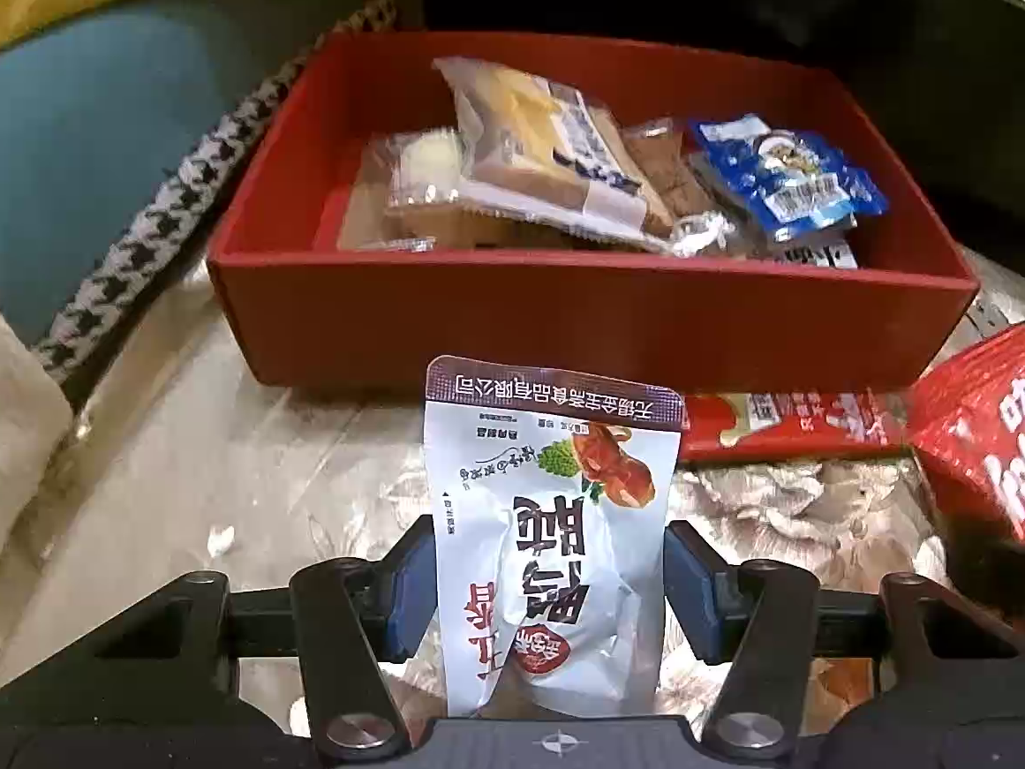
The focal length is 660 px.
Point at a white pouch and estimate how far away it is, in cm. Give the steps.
Position in the image: (548, 545)
Opposite edges: (538, 703), (557, 370)
Size in the image = √((557 - 538)² + (703 - 370)²) = 334 px
Actual size ≈ 7.7 cm
Distance from the camera = focal length × actual size / size in the image = 660 × 7.7 / 334 = 15.2 cm
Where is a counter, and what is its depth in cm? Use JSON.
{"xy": [207, 476], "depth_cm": 23.8}
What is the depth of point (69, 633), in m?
0.20
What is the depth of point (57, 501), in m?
0.23
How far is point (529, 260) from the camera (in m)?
0.20
